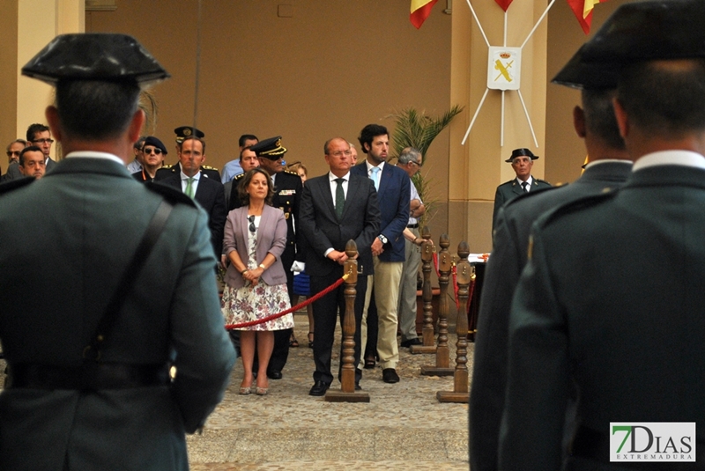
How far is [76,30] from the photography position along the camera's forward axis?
24.7m

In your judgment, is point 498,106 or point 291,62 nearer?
point 498,106

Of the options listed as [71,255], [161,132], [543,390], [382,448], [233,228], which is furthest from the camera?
[161,132]

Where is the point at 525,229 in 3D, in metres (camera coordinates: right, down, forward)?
(0.45, -0.02, 5.35)

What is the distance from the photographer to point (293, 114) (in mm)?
31918

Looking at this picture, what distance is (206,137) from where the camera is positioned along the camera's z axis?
31.6 metres

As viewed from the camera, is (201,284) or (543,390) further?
(201,284)

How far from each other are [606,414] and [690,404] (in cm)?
18

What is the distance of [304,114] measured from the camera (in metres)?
32.0

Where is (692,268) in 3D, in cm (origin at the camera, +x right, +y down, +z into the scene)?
(66, 6, 403)

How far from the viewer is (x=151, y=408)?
5137 millimetres

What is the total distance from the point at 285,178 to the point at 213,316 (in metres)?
13.0

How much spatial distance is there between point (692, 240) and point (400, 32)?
92.3ft

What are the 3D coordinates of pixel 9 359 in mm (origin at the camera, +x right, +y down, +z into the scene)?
(-869, 314, 5254)

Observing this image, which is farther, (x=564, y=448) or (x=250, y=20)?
(x=250, y=20)

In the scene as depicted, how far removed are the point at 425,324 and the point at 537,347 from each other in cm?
1575

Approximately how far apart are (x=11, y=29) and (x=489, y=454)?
19438mm

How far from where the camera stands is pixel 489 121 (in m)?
23.3

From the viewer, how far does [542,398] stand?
4091mm

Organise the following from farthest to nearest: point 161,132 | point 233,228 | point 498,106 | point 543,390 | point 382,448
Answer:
point 161,132
point 498,106
point 233,228
point 382,448
point 543,390

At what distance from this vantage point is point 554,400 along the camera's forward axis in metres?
4.09

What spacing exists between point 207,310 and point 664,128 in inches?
56.0

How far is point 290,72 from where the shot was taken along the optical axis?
105 ft
